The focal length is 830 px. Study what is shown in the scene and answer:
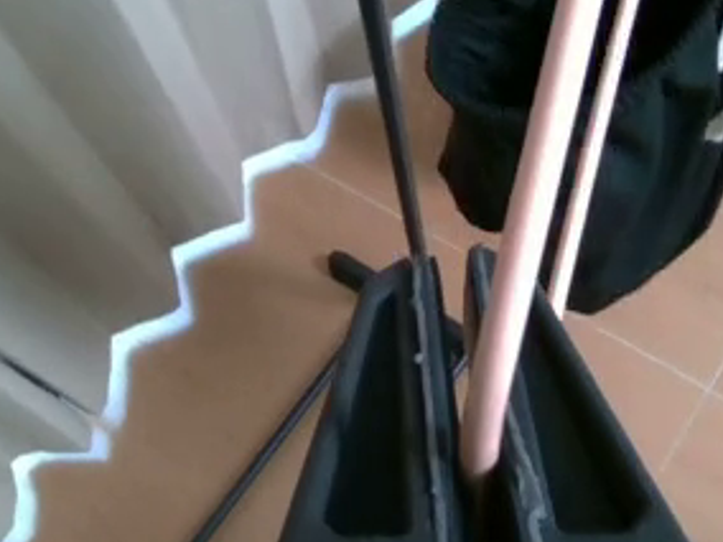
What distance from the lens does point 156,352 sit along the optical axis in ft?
4.643

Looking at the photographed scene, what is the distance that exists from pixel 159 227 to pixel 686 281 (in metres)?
0.844

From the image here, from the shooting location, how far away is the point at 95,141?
1.171 meters

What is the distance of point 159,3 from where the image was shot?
3.618 feet

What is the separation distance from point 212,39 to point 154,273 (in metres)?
0.378

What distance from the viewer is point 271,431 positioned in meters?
1.301

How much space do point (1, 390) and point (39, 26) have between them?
1.576 feet

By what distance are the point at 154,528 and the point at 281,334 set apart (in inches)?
14.31

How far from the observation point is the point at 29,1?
96.1cm

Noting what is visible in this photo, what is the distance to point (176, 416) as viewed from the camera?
1.347m

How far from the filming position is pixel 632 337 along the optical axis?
1.272m

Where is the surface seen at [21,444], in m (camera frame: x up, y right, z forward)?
(-0.264, -0.515, 1.259)

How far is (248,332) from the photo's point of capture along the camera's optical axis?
139.6cm

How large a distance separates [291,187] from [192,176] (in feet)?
0.802

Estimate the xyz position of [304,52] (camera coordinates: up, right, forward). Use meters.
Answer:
(0.360, -0.094, 1.407)

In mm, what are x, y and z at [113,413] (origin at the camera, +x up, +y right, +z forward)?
(-237, -409, 1370)

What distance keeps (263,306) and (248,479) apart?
30.3 centimetres

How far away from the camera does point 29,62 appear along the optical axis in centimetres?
101.6
